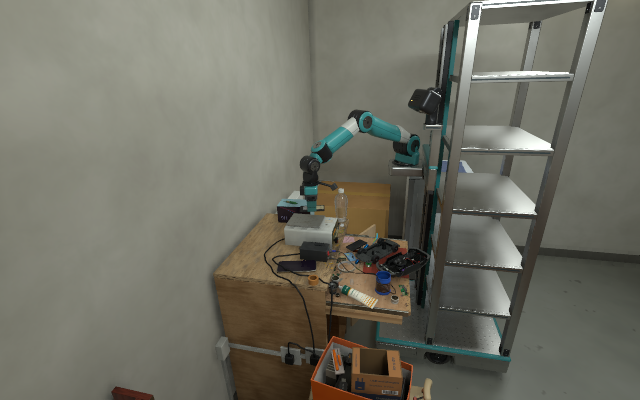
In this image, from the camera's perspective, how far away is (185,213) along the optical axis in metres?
1.051

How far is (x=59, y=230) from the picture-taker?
0.652 m

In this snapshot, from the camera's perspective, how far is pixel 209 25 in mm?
1120

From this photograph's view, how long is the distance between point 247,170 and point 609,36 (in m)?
2.373

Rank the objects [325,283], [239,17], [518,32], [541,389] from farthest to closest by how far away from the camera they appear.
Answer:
[518,32] → [541,389] → [239,17] → [325,283]

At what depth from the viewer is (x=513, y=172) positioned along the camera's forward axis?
238.5 centimetres

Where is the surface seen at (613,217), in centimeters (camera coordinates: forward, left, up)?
(234.7, -220.3, -13.1)

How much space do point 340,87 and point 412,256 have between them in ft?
5.119

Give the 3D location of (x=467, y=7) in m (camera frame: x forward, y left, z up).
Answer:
(1.057, -0.499, 0.651)

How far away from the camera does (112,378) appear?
31.62 inches

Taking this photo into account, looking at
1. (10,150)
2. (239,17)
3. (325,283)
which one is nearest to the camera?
(10,150)

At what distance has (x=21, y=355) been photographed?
59.7 centimetres

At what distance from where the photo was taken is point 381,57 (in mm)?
2288

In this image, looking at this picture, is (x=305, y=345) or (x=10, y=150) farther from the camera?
(x=305, y=345)

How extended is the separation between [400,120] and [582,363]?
183.4 centimetres

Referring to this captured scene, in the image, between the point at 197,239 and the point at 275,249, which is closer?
the point at 197,239

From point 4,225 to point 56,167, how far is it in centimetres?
14.0

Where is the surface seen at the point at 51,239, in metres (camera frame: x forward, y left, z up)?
(0.638, 0.548, -0.081)

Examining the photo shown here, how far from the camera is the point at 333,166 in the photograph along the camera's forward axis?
2695mm

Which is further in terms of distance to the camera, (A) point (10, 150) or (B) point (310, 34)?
(B) point (310, 34)

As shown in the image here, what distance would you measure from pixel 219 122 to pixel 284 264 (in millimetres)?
611

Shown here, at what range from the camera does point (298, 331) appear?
3.996ft

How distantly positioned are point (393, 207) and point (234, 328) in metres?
1.794
